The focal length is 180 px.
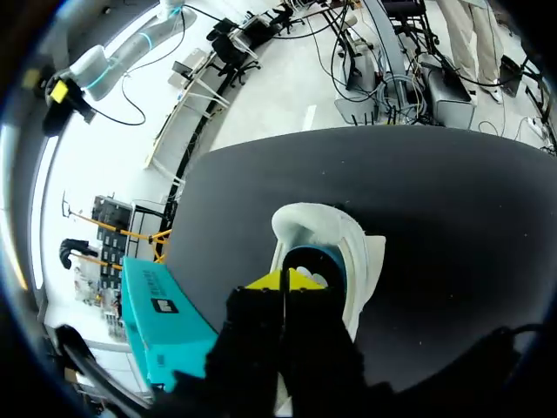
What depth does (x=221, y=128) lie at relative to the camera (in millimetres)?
2386

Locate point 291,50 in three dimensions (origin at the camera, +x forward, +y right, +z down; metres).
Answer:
(2.078, 0.133, -2.368)

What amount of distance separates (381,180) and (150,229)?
3.265 metres

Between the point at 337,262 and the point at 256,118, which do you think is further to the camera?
the point at 256,118

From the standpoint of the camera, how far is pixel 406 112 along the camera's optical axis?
0.726 m

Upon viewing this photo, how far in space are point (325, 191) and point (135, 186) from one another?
2.999 meters

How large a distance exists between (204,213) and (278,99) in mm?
1775

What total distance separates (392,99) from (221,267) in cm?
113.9

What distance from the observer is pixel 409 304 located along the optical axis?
13.5 centimetres

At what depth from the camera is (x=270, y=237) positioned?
0.274 meters

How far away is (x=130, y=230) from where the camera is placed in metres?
1.795

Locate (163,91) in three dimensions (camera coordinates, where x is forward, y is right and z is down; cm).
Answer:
(212.8, -198.3, -188.2)

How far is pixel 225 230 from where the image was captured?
346 millimetres

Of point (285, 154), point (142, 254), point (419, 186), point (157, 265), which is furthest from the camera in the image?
point (142, 254)

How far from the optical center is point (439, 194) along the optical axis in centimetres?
14.7

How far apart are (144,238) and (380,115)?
277.7 cm

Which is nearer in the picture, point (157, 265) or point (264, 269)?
point (264, 269)

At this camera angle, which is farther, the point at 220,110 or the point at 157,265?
the point at 220,110

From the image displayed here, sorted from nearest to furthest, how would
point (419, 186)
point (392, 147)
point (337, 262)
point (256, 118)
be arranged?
point (337, 262), point (419, 186), point (392, 147), point (256, 118)

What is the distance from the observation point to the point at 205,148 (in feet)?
8.234

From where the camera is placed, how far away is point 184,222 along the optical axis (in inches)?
19.27

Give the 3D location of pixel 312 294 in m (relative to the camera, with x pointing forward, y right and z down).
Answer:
(0.081, 0.015, 0.043)

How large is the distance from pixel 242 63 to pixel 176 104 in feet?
4.635
